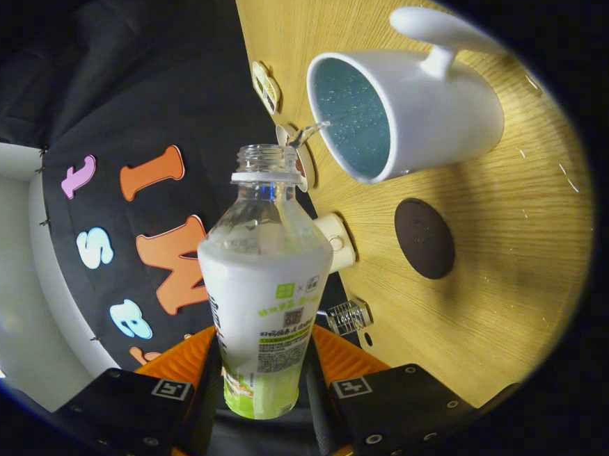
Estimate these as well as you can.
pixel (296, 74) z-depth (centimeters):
34
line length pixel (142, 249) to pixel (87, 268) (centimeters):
41
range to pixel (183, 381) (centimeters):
7
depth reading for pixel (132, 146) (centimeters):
66
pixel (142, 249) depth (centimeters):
67
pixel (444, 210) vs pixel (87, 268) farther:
pixel (87, 268)
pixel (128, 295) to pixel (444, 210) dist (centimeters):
102
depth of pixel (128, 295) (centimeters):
68
